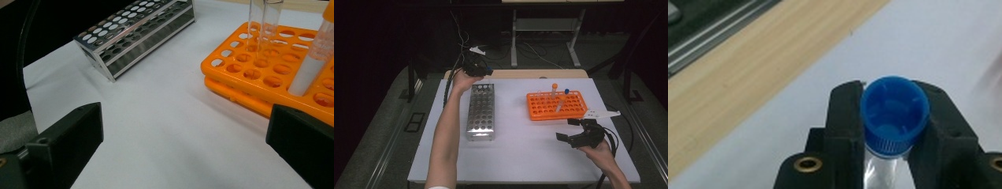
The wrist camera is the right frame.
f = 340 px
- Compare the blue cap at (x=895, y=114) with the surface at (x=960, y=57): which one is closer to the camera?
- Between the blue cap at (x=895, y=114) and the surface at (x=960, y=57), the one more in the foreground is the blue cap at (x=895, y=114).
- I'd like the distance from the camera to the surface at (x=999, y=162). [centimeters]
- The surface at (x=999, y=162) is at a depth of 7.1 centimetres.
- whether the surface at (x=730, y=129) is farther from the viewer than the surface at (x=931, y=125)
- Yes
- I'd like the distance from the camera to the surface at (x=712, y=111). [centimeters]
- The surface at (x=712, y=111) lies at roughly 31.0 centimetres from the camera.
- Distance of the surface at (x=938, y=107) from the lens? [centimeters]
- The distance from the camera to the surface at (x=938, y=107) is 8.9 centimetres.
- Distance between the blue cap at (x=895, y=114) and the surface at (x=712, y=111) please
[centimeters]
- distance from the blue cap at (x=895, y=114) to the surface at (x=712, y=111) is roughly 24.8 centimetres
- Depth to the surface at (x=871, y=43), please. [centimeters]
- The surface at (x=871, y=43) sits 31.8 centimetres from the camera.
